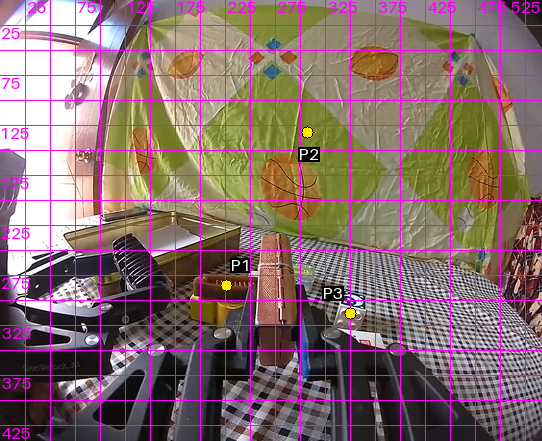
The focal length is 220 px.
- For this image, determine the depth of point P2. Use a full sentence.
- Measured from the camera, point P2 is 48.7 centimeters away.
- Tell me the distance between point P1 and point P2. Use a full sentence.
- The Euclidean distance from point P1 to point P2 measures 41.6 centimeters.
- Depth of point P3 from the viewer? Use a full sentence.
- Point P3 appears at a camera distance of 21.0 centimeters.
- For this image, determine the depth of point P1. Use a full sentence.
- Point P1 appears at a camera distance of 20.1 centimeters.
